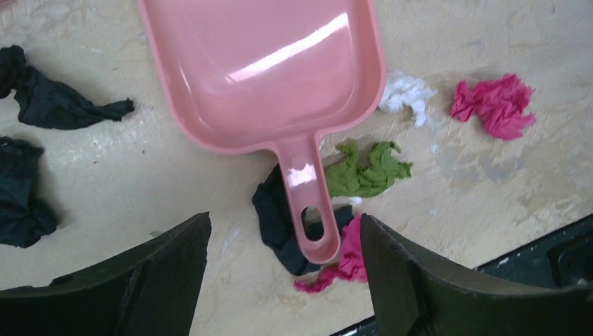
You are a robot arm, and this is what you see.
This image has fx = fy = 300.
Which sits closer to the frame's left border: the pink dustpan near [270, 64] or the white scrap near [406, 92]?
The pink dustpan.
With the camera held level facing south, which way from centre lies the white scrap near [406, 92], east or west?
West.
